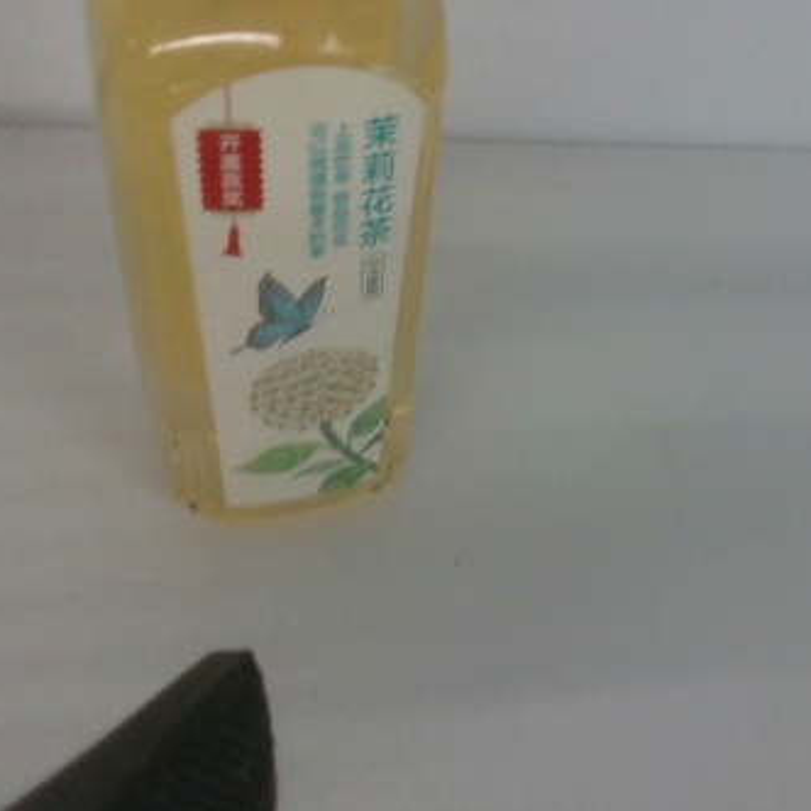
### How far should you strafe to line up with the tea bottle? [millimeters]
To be in line with the tea bottle, the fingertips should slide 61 millimeters left.

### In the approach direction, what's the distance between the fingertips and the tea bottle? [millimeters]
To be level with the tea bottle, the gripper must still advance 123 millimeters.

